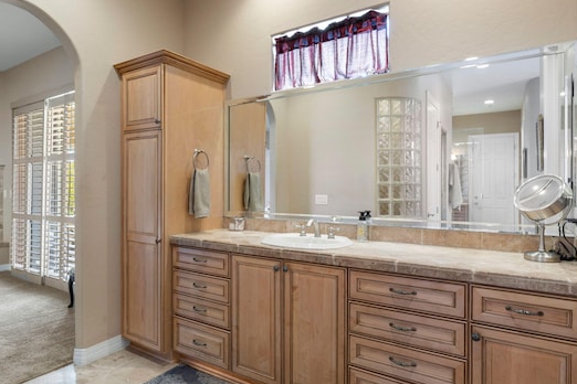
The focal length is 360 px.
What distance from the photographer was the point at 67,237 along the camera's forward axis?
4.13 metres

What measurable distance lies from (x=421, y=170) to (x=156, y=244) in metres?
1.84

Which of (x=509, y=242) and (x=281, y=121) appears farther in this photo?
(x=281, y=121)

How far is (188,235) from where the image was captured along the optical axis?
100 inches

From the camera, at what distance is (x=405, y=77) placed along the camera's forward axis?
2.33 metres

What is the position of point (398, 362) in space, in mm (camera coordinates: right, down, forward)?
(520, 812, 1728)

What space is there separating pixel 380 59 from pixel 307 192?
1.04 metres

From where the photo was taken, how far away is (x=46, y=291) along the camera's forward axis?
13.9 feet

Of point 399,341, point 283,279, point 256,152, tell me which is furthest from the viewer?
point 256,152

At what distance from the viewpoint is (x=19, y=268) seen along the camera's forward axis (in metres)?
4.80

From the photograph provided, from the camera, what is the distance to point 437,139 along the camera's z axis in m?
2.21

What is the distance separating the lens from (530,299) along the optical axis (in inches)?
57.7

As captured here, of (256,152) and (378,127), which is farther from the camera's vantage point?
(256,152)

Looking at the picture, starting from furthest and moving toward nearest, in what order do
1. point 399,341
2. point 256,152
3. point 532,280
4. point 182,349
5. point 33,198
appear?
point 33,198 > point 256,152 > point 182,349 > point 399,341 > point 532,280

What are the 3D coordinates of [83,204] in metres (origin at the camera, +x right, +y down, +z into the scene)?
(-1.47, 0.09, 2.52)

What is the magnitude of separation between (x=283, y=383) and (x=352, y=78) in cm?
198

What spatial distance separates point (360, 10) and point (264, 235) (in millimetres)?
1696

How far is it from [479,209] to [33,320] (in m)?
3.85

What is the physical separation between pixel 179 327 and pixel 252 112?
1724 millimetres

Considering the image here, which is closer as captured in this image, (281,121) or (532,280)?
(532,280)

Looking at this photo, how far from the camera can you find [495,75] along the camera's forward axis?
207 centimetres

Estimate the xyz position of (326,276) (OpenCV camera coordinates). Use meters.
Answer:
(0.20, 0.45, 1.93)

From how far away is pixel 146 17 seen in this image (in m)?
3.01
